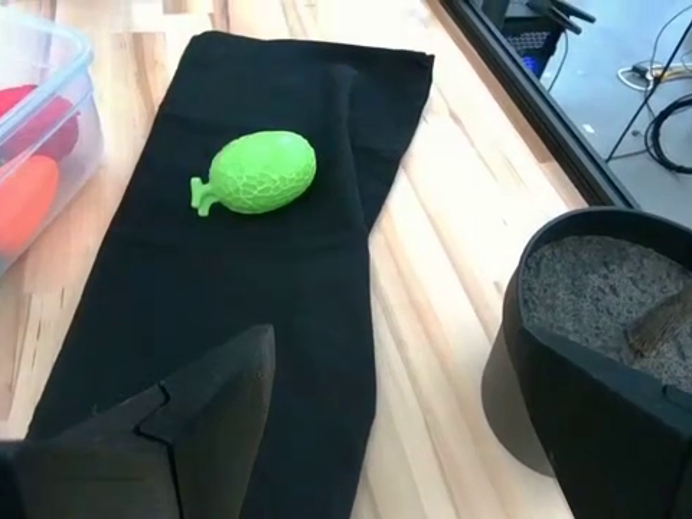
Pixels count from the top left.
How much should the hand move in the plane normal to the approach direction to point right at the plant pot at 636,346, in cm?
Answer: Right 10.3 centimeters / down 4.3 centimeters
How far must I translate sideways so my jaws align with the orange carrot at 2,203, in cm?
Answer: Left 19.7 centimeters
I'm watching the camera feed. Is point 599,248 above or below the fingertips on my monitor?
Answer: Above
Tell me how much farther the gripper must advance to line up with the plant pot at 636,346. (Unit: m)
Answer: 0.071 meters
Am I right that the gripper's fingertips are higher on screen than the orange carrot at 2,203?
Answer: No
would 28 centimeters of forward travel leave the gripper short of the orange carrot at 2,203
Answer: No
